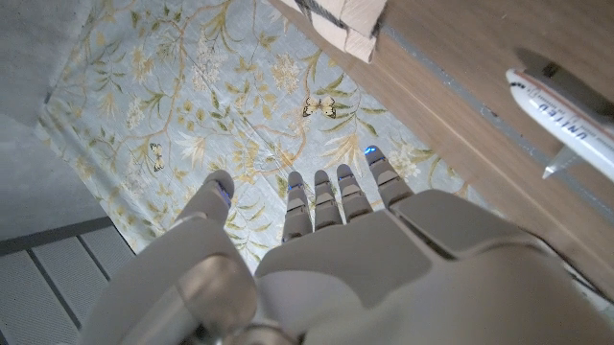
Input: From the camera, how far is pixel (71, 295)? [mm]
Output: Approximately 1100 mm.
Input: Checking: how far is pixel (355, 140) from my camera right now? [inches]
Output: Approximately 19.8 in.
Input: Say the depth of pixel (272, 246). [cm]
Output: Approximately 57.5 cm.
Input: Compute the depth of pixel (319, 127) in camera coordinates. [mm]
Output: Approximately 523 mm.
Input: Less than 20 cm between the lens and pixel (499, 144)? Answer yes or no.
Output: No.
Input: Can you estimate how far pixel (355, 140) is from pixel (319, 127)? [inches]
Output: Approximately 3.5 in.
